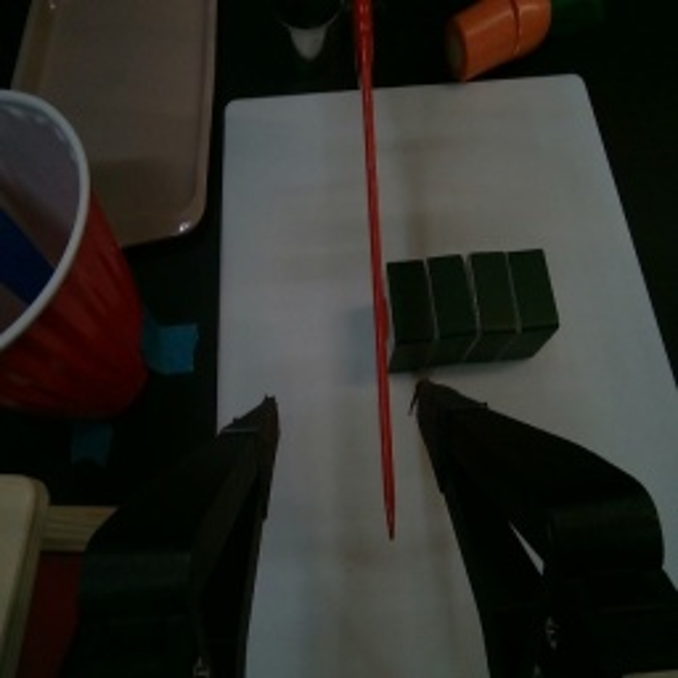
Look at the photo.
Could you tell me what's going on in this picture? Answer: A dark two-fingered gripper reaches over a white board holding a thin red blade-like object and a row of green block pieces, with a red cup and a tray off to the left.
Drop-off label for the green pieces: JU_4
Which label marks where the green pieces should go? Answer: The green pieces should go to JU_4.
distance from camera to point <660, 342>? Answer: 0.259 m
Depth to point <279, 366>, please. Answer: 0.262 m
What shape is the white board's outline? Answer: A rectangle with rounded corners
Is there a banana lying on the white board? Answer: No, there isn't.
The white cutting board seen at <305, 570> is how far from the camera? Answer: 0.224 m
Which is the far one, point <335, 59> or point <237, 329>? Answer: point <335, 59>
